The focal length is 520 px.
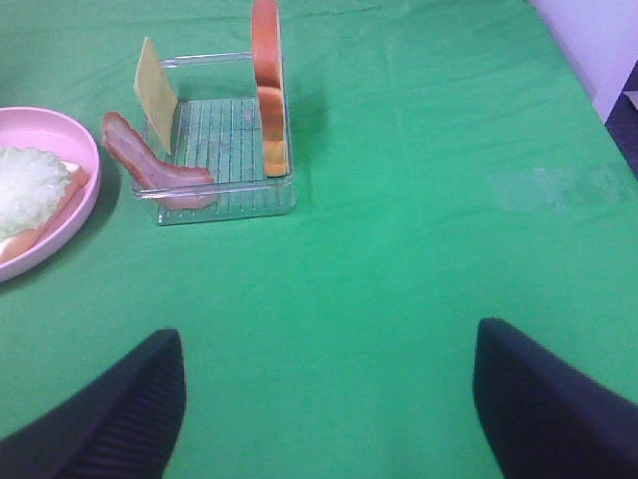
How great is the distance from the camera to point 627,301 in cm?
39.5

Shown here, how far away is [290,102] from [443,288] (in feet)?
0.890

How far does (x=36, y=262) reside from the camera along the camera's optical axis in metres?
0.423

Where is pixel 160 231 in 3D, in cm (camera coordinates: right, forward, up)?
(-13.7, 45.3, 0.7)

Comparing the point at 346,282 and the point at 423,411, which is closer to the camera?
the point at 423,411

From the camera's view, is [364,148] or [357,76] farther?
[357,76]

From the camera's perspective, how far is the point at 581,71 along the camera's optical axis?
0.611 metres

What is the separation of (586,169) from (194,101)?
1.312ft

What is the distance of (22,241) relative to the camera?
0.426m

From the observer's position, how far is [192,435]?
1.138ft

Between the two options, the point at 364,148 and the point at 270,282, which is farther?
the point at 364,148

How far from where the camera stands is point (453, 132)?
0.519m

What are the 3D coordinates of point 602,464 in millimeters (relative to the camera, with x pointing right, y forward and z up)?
(38, 72, -31)

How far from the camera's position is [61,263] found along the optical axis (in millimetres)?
435

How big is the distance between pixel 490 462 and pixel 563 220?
21.8 cm

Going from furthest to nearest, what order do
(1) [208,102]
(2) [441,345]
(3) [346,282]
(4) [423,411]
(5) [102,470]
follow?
(1) [208,102] → (3) [346,282] → (2) [441,345] → (4) [423,411] → (5) [102,470]

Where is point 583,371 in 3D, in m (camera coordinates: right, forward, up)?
(0.182, 0.363, -0.091)

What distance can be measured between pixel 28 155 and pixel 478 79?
0.460 meters

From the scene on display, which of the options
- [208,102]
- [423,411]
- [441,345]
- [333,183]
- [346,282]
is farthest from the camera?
[208,102]

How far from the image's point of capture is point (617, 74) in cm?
57.4

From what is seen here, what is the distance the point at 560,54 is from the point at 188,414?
0.546 m

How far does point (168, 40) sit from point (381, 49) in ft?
0.856

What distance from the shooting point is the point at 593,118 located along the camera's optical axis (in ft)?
1.722
